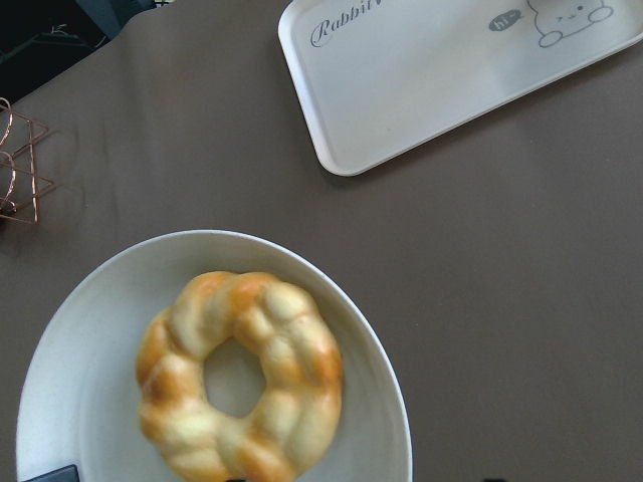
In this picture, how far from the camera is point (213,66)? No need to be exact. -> Approx. 55cm
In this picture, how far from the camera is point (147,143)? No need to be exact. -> Approx. 57cm
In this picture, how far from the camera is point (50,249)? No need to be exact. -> Approx. 61cm
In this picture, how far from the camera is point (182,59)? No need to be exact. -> Approx. 58cm
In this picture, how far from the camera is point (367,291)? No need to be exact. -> Approx. 42cm
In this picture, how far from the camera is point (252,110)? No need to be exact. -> Approx. 51cm
